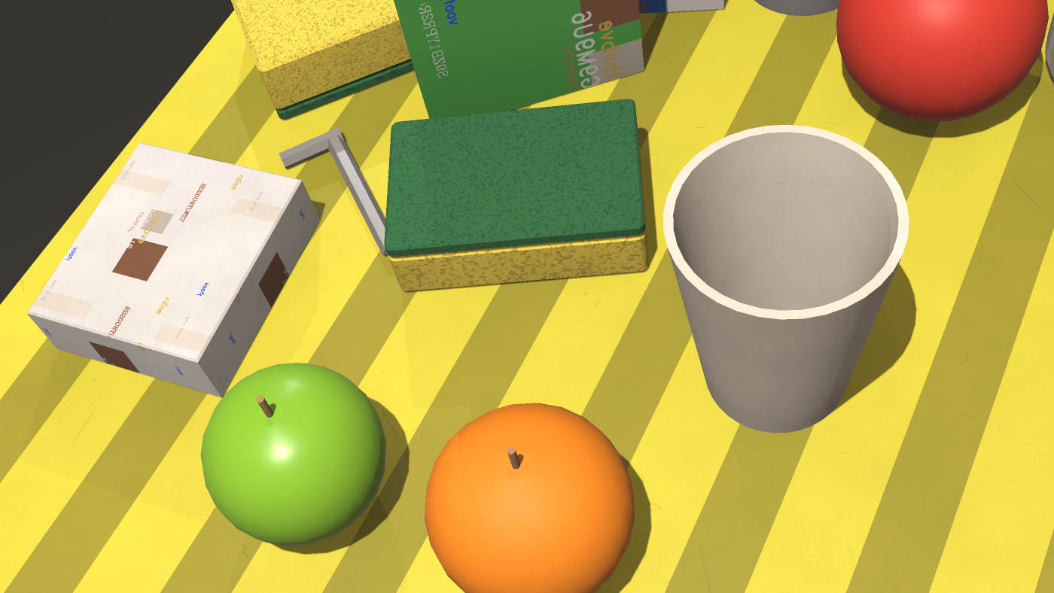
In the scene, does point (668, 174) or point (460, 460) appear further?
point (668, 174)

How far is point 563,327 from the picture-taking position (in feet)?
1.582

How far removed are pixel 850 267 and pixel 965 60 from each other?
0.096m

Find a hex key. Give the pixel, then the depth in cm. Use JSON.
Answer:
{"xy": [348, 174], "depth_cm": 52.9}

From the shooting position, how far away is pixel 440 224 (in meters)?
0.478

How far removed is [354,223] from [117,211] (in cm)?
9.3

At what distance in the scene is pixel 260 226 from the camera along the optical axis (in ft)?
1.617

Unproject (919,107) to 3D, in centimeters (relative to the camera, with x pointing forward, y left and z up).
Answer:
(48.2, -14.7, 7.1)

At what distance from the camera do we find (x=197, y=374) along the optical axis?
47.3 cm

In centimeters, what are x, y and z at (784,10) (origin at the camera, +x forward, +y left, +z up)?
(55.2, -11.1, 12.3)

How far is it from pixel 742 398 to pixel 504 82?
0.179 metres

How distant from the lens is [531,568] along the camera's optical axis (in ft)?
1.246

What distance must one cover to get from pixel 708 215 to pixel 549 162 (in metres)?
0.089

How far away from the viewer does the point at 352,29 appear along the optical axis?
21.14 inches

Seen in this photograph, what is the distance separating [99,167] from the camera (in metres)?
1.506

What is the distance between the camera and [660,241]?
49.8cm

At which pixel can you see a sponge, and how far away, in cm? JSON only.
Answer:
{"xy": [516, 196], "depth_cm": 48.1}

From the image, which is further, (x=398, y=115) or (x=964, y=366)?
(x=398, y=115)
